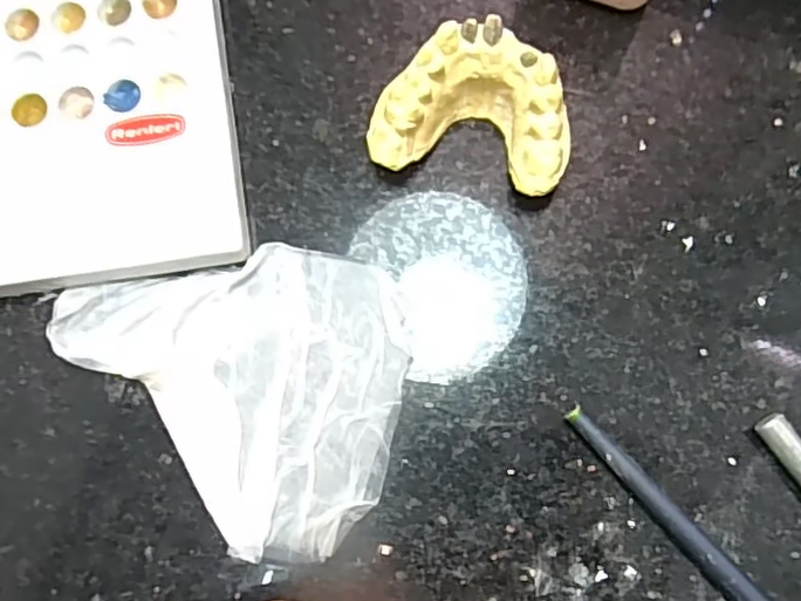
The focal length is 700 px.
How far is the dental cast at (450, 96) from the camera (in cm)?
19.7
